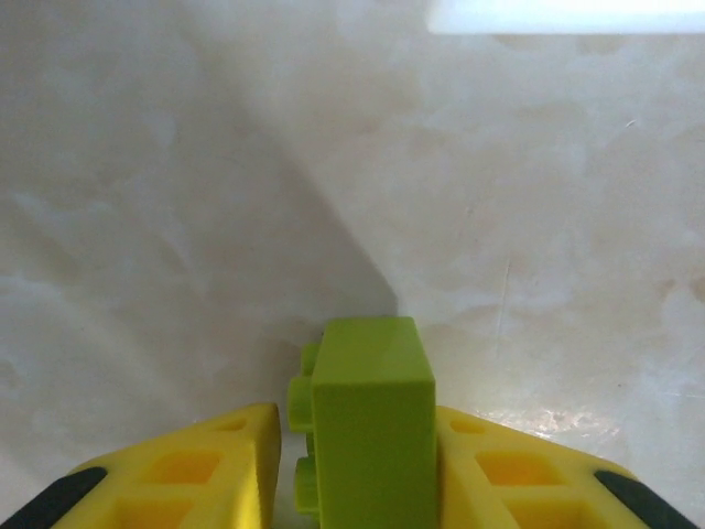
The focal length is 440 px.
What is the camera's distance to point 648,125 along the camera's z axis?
90mm

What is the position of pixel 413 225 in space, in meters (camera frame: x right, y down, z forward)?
(0.015, -0.009, 0.093)

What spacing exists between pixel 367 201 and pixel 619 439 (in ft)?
0.275

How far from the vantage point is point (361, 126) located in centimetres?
8.9

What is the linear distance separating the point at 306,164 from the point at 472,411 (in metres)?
0.068

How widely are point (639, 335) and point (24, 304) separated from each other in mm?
139

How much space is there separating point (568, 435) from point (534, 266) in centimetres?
4.3

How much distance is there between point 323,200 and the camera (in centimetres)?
9.2

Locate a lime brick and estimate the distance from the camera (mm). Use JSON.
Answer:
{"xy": [372, 463], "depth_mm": 71}

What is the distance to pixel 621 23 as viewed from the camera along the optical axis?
3.38 inches

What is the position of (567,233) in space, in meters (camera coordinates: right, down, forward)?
(0.048, -0.008, 0.094)

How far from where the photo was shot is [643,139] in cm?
9.0

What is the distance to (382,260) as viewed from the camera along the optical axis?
94mm

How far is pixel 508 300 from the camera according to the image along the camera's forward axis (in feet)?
0.316

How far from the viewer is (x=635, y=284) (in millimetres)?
96
